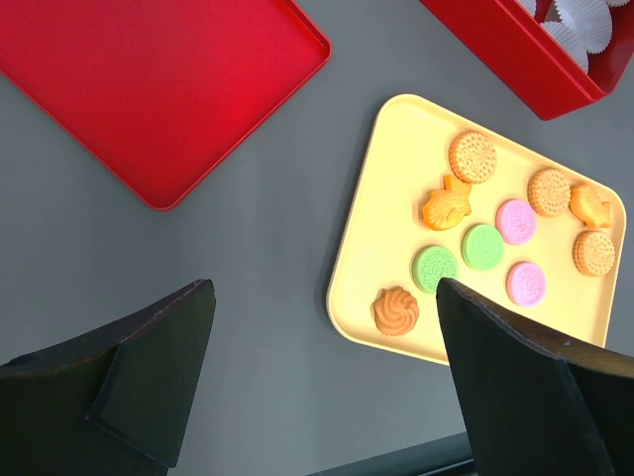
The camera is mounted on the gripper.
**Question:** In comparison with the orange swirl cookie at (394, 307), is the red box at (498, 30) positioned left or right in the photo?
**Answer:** right

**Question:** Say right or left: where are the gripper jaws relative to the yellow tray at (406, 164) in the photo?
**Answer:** left

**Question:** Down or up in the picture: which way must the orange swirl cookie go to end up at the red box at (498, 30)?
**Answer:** up

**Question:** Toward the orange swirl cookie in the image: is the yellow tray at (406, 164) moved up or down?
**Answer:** down

